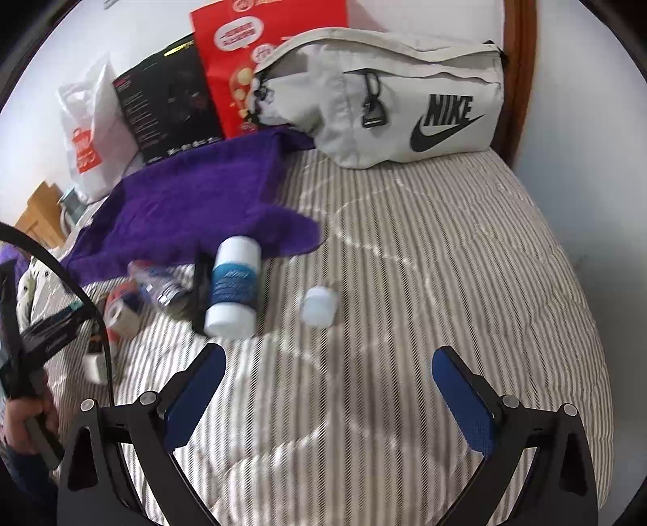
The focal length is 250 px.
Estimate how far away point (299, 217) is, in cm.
21.2
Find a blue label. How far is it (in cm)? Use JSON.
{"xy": [232, 280], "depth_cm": 17.0}
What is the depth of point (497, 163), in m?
0.295
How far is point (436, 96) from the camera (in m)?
0.216
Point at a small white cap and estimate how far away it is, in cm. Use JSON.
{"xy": [318, 311], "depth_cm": 16.9}
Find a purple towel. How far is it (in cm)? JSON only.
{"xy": [194, 200], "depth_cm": 28.7}
